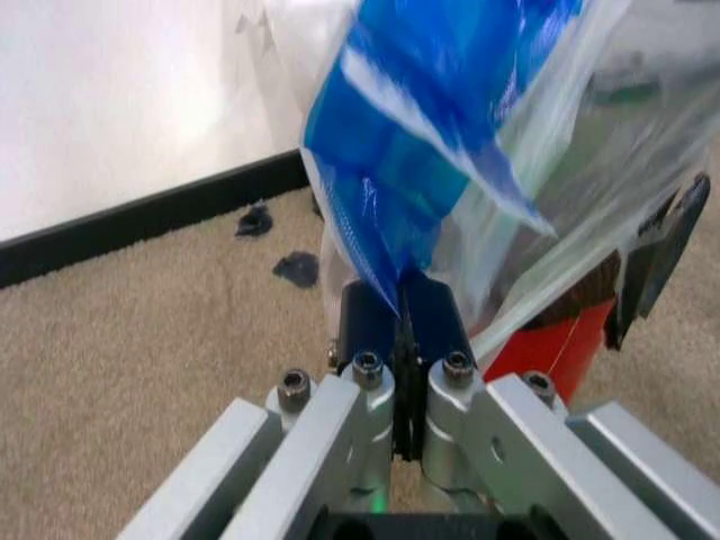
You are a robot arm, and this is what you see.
Is the point at (466,395) nearer to the camera than the point at (152,162), or the other way round?
The point at (466,395).

Give an estimate of the distance between the point at (466,395) and the point at (227,28). [meters] Round it.
About 0.48 meters.

If I'm looking through this camera, how far away is the point at (92,434) in meters? Round it.
About 0.37 meters.

What distance is there between the point at (92,434) and the point at (152,162) in meters? Round it.
About 0.27 meters.

